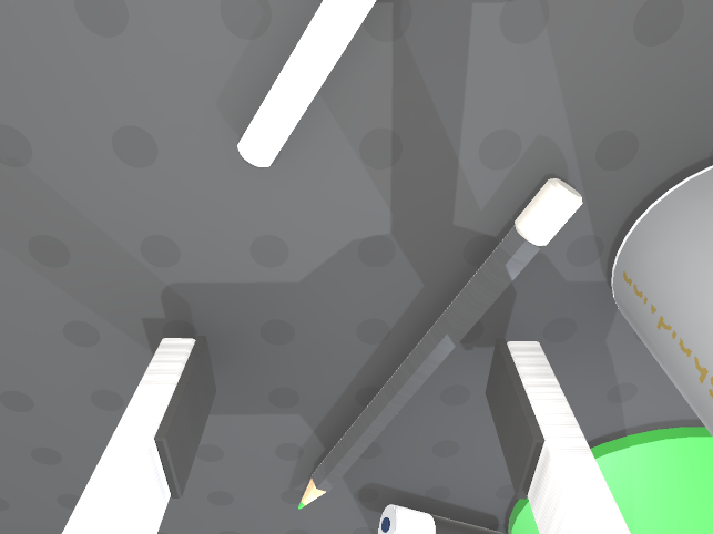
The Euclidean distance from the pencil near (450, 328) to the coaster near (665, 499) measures 13 cm.
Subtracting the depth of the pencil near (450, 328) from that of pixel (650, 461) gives 4 cm.
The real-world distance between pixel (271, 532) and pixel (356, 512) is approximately 4 cm.
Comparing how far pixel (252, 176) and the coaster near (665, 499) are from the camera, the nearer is pixel (252, 176).
